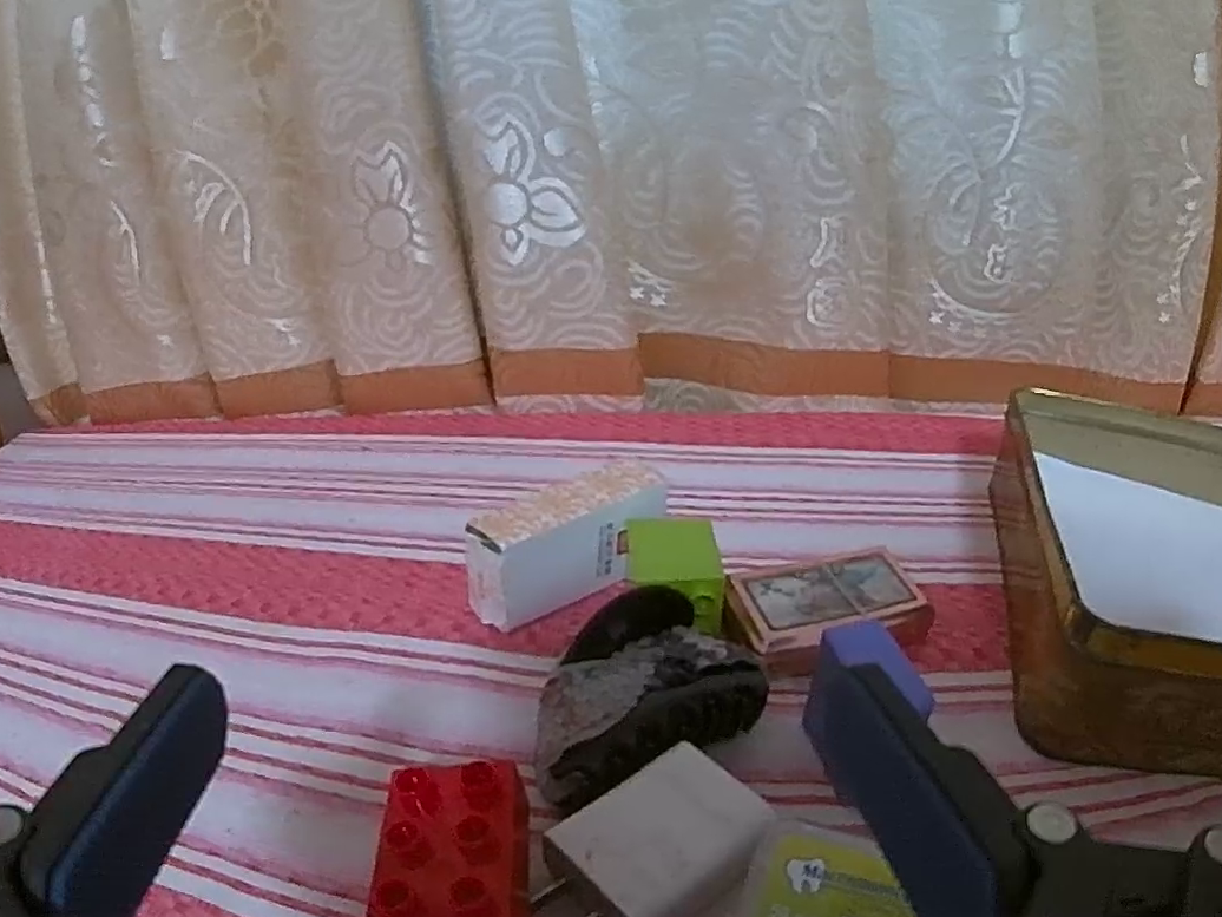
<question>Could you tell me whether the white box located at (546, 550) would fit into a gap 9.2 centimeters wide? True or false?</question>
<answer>True</answer>
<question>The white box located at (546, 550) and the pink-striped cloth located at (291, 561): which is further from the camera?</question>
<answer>pink-striped cloth</answer>
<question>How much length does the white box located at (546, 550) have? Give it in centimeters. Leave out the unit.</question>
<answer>8.1</answer>
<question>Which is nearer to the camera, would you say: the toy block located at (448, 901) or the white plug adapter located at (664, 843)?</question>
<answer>toy block</answer>
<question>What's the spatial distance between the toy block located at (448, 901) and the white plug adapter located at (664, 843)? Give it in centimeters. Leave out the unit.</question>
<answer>5.5</answer>
